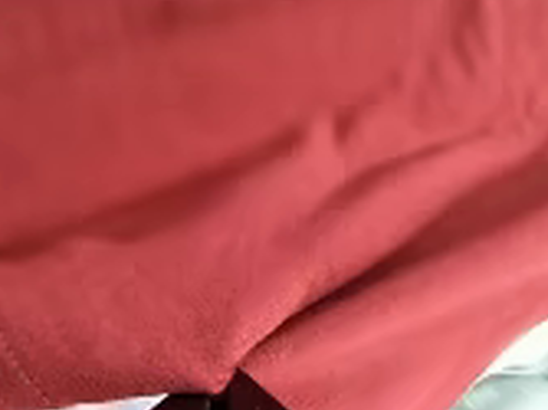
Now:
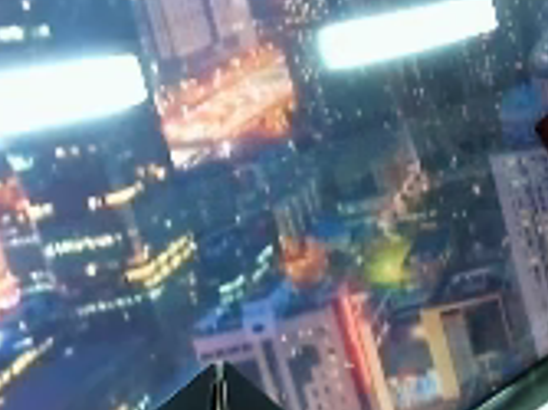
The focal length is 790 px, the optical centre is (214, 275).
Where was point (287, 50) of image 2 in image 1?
out of view
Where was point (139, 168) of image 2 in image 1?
out of view
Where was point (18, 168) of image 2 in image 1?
out of view
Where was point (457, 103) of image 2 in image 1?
out of view
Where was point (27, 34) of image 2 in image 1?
out of view
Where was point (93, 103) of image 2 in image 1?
out of view
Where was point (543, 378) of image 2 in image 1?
out of view
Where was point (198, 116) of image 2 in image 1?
out of view
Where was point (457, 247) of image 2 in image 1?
out of view
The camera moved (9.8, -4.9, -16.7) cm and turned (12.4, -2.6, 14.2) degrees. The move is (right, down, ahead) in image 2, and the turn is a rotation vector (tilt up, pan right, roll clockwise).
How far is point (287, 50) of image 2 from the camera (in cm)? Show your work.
Match in image 1: out of view, so can't triangulate
Depth ~ 58.1 cm
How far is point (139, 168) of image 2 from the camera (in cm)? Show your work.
Match in image 1: out of view, so can't triangulate
Depth ~ 50.6 cm
